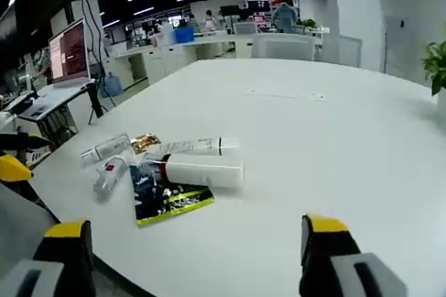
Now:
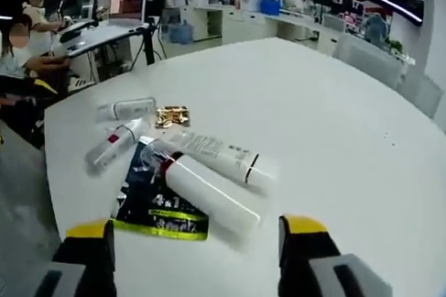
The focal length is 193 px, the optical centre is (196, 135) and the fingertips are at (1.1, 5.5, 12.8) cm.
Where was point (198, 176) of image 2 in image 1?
[188, 164]
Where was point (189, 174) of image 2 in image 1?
[182, 165]
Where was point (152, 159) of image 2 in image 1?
[149, 169]
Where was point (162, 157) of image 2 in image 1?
[156, 163]
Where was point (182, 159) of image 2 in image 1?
[172, 157]
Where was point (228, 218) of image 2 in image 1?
[221, 178]
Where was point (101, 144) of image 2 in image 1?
[102, 174]
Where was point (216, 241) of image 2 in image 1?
[220, 198]
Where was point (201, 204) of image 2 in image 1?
[200, 179]
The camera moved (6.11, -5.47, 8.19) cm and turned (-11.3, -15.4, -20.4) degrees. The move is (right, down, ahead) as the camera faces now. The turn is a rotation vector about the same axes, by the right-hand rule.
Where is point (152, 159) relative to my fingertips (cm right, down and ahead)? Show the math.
In image 1: (149, 169)
Lens distortion: small
Corrected for the turn = (149, 169) rotated by (11.3, 15.4, 20.4) degrees = (199, 122)
Shift in x = 199 - 152 = 47 px
Pixels from centre = 199 - 196 = 3 px
Depth = (focal length * move right - pixels from centre * move ahead) / shift = (193 * 6.11 - 3 * 8.19) / 47 = (1179.23 - 24.57) / 47 = 1154.66 / 47 = 24.6 cm
Right of the camera ~ -5.7 cm
Down from the camera ~ 3.3 cm
From the fingertips = (right, down, depth) - fingertips = (-5.7, 3.3, 24.6) - (1.1, 5.5, 12.8) = (-6.8, -2.2, 11.8) cm
Is that point where the fingertips would close? no
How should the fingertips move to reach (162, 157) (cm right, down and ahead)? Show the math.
In image 1: (156, 163)
Lens distortion: small
Corrected for the turn = (156, 163) rotated by (11.3, 15.4, 20.4) degrees = (207, 119)
Shift in x = 207 - 162 = 45 px
Pixels from centre = 207 - 196 = 11 px
Depth = (focal length * move right - pixels from centre * move ahead) / shift = (193 * 6.11 - 11 * 8.19) / 45 = (1179.23 - 90.09) / 45 = 1089.14 / 45 = 24.2 cm
Right of the camera = (x - centre x) * depth / focal length = (162 - 196) * 24.2 / 193 = -4.3 cm
Down from the camera = (y - centre y) * depth / focal length = (157 - 135) * 24.2 / 193 = 2.8 cm
From the fingertips = (right, down, depth) - fingertips = (-4.3, 2.8, 24.2) - (1.1, 5.5, 12.8) = (-5.4, -2.7, 11.4) cm
Is that point where the fingertips would close? no
